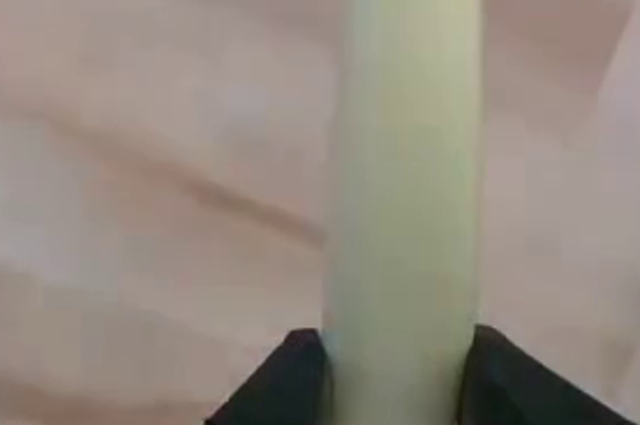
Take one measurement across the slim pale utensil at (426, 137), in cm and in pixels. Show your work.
Real size: about 1.9 cm
Edge pixels: (332, 134), (479, 139)
Size in the image = sqrt((479 - 332)^2 + (139 - 134)^2) = 147 px
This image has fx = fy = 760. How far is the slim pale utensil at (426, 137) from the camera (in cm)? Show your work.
Depth = focal length * real size / size in the image = 760 * 1.9 / 147 = 9.8 cm
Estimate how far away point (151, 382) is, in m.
0.225
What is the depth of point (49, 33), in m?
0.204
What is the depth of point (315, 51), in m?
0.210
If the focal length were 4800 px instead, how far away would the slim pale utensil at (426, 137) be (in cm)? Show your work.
Depth = focal length * real size / size in the image = 4800 * 1.9 / 147 = 62.0 cm
